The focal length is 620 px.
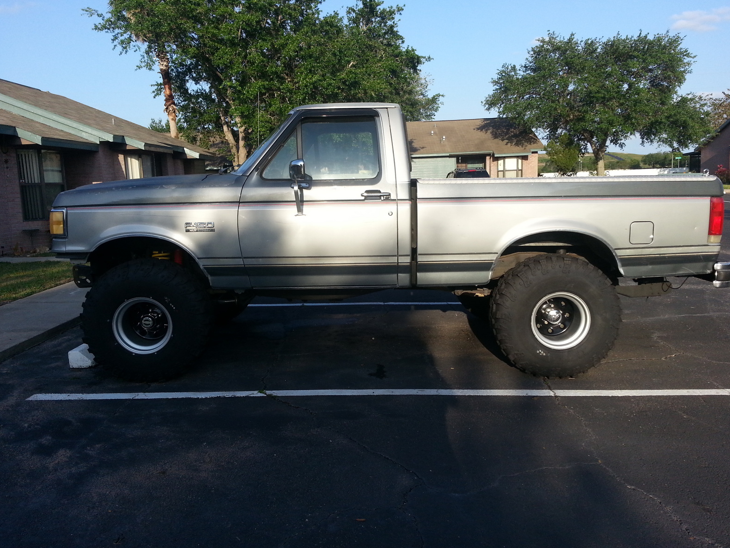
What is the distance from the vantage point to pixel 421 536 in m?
2.98

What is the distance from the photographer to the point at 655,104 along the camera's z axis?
37649 mm

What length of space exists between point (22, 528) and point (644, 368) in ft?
15.9

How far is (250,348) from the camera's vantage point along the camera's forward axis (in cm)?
632

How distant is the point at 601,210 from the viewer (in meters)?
5.00

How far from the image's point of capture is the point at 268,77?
21.8 m

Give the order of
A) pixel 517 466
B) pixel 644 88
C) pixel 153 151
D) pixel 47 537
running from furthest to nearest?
pixel 644 88, pixel 153 151, pixel 517 466, pixel 47 537

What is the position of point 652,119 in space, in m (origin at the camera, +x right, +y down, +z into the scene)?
(17.57, -9.44, 37.74)

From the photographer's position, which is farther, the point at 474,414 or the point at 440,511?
the point at 474,414

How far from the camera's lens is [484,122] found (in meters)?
42.7

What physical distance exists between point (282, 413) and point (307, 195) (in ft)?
5.73

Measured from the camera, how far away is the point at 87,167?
1691cm

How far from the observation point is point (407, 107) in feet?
161

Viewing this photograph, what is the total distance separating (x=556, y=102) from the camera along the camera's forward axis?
39.4 meters

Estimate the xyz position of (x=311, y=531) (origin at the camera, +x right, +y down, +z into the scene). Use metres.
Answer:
(-0.26, 1.27, 3.03)

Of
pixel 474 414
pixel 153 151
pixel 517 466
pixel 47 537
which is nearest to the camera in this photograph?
pixel 47 537

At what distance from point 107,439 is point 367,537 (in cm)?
213

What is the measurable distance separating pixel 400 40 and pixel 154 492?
1451 inches

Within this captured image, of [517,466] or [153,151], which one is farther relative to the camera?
[153,151]

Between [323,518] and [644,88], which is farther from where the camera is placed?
[644,88]

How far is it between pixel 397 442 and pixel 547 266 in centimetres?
203

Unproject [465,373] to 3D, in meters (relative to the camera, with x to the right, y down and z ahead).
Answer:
(0.88, 0.87, 5.40)

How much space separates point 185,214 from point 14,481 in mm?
2320
